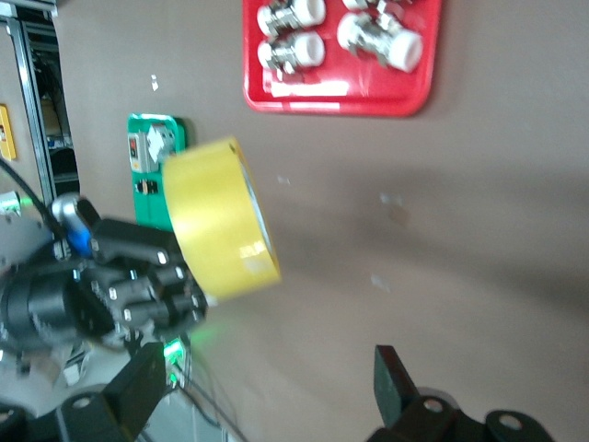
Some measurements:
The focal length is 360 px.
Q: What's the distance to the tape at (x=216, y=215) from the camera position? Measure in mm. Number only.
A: 243
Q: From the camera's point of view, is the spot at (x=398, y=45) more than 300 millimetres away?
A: Yes
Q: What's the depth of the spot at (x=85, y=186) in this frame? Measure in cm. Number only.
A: 137.9
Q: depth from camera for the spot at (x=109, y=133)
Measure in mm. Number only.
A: 1109
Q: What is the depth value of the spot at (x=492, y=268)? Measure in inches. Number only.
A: 16.8
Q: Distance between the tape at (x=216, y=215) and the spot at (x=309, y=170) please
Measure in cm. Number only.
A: 36.4
